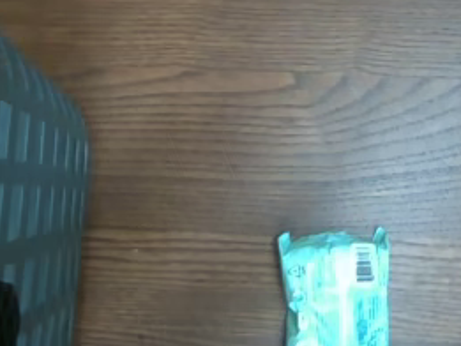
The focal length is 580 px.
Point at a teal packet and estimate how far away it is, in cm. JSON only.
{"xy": [336, 262], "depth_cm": 39.4}
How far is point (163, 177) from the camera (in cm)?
42.7
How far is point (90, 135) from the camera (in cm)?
43.4
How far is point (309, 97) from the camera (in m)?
0.436
